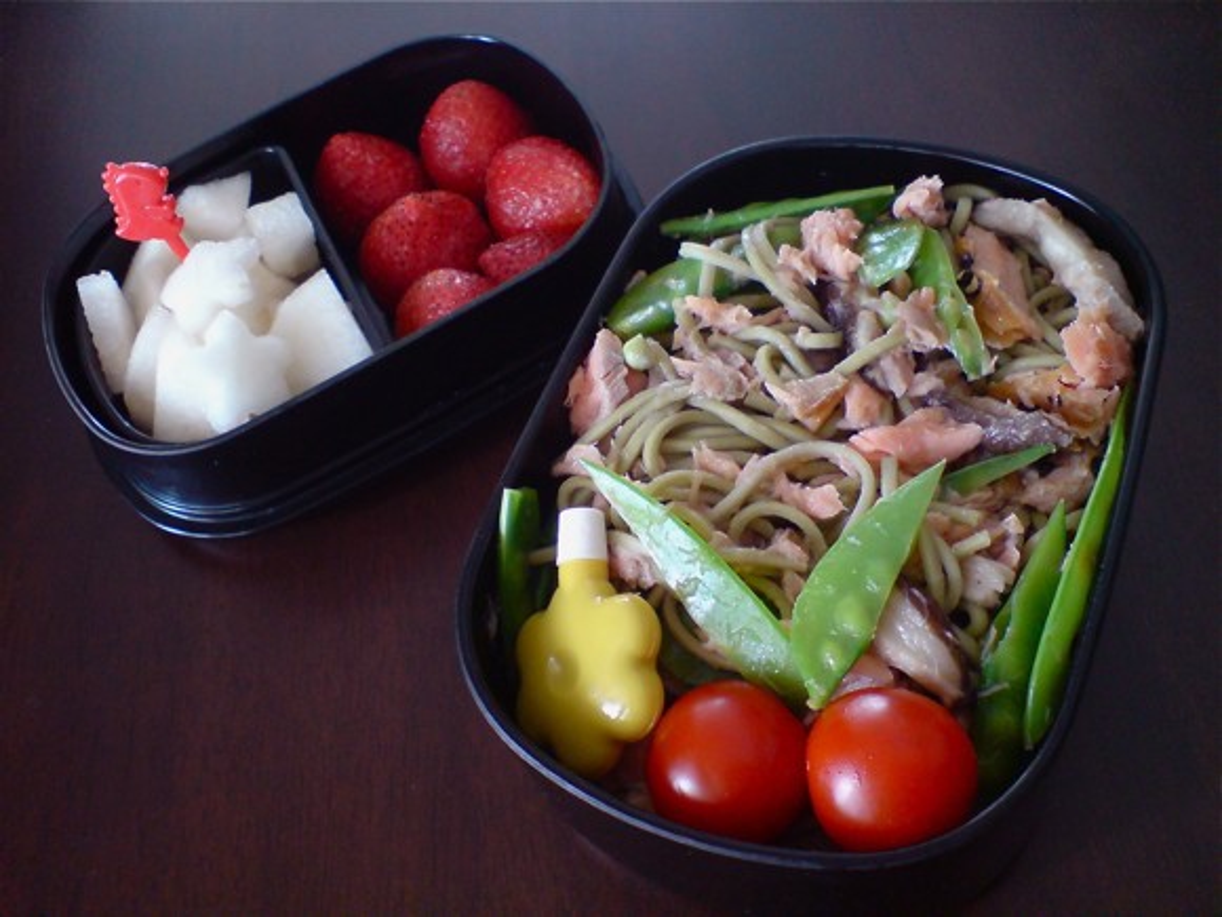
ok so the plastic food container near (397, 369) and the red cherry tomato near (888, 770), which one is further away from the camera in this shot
plastic food container
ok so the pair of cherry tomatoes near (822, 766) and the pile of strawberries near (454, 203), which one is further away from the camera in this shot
pile of strawberries
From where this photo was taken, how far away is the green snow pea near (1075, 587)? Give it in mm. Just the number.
319
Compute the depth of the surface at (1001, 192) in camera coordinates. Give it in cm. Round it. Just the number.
39
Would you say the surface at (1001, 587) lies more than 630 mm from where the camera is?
No
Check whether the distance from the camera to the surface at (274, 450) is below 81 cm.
Yes
